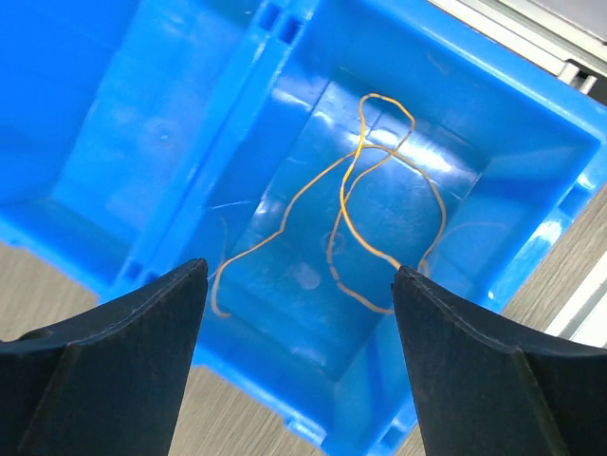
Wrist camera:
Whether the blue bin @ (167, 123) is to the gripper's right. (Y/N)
N.
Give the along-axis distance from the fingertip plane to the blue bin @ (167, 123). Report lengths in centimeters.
16.0 cm.
